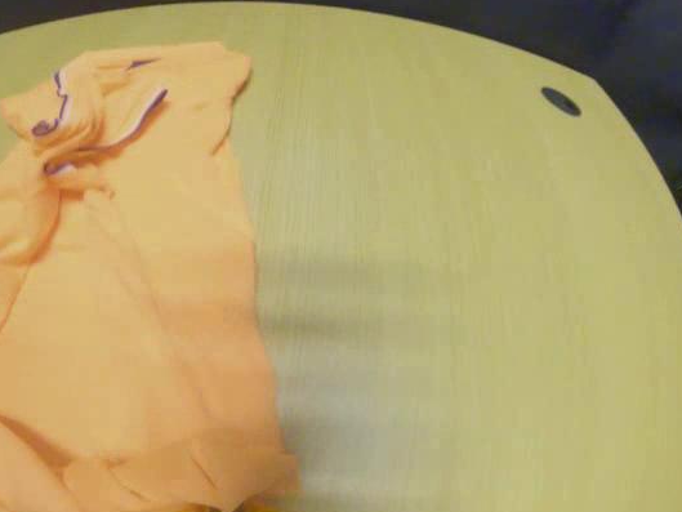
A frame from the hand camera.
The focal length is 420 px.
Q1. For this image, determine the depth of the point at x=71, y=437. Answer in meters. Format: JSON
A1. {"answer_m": 0.178}

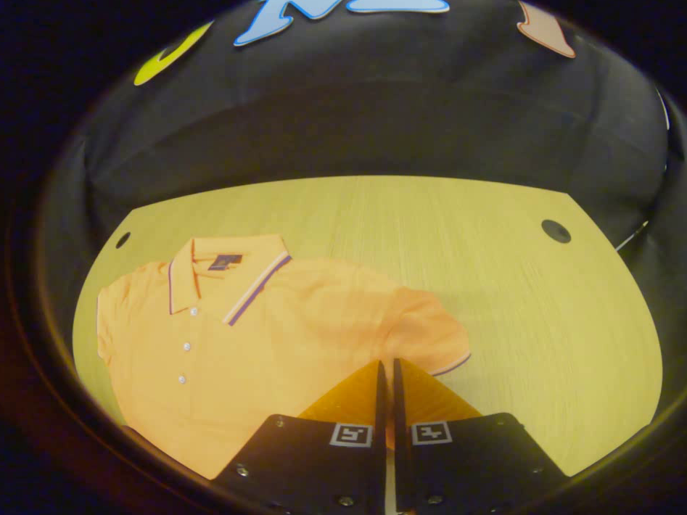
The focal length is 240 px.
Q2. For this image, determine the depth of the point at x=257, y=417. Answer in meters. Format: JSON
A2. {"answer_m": 0.144}

